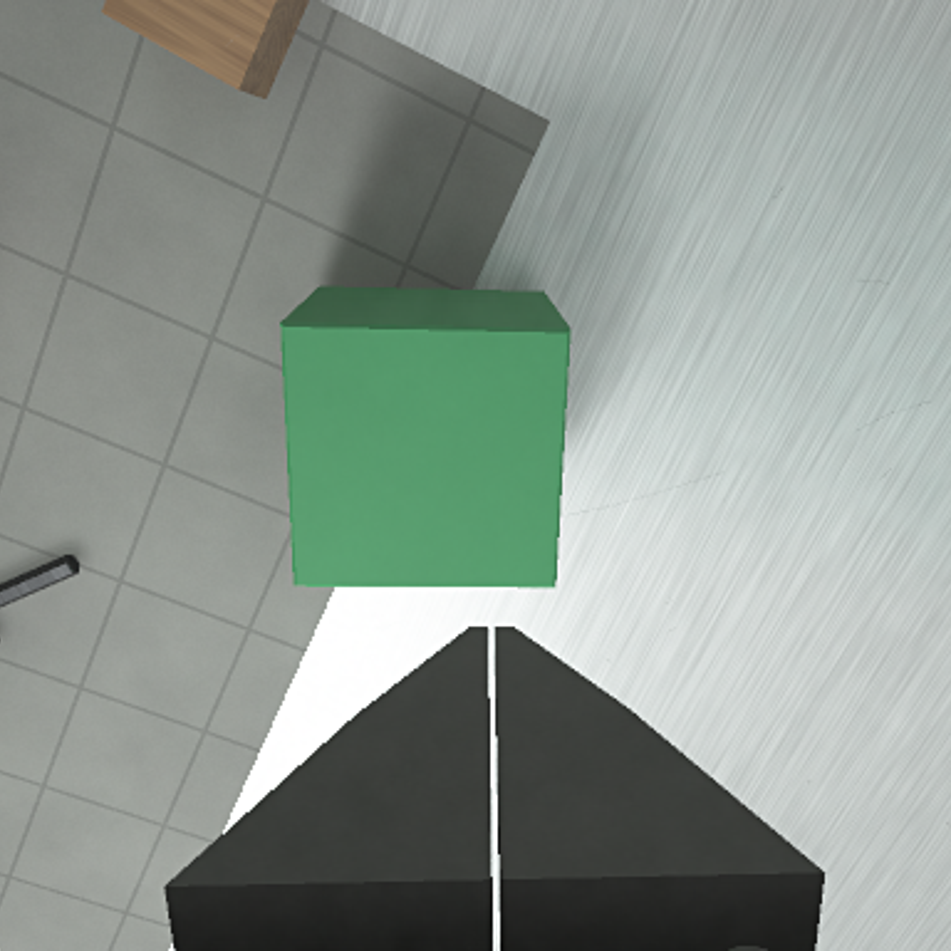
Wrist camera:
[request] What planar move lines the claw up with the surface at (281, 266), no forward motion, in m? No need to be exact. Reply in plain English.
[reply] To face the surface at (281, 266) head-on, the hand should translate 0.06 m left and 0.05 m up.
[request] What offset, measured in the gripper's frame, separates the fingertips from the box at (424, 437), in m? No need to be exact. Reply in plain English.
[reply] Your fingertips get to the box at (424, 437) if you move the hand 0.01 m left, 0.01 m up and 0.08 m forward.
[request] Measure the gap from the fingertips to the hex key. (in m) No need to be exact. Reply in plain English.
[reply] The straight-line distance between the gripper tips and the hex key is 0.20 m.
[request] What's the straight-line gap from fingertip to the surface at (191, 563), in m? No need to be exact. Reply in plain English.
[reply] Distance from the fingertips to the surface at (191, 563): 0.17 m.
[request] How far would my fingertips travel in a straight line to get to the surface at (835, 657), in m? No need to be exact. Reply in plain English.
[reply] The surface at (835, 657) lies roughly 0.21 m from the fingertips.
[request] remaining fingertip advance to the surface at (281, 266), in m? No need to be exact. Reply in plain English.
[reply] Measured along the approach axis, the fingertips are short of the surface at (281, 266) by 0.14 m.
